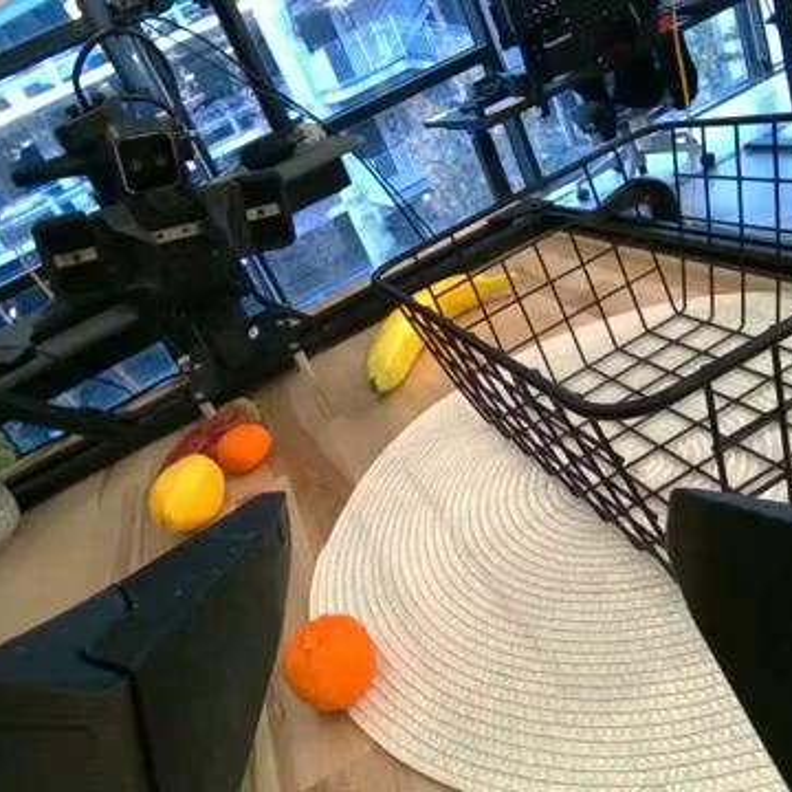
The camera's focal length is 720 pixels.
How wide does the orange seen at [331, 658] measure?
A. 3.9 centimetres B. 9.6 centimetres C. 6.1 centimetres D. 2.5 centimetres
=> A.
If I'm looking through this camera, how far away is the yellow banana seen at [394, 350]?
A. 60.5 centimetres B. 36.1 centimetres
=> A.
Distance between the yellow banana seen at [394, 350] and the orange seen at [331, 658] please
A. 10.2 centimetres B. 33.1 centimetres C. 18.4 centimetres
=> B.
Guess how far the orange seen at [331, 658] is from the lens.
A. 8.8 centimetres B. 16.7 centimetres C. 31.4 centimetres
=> C.
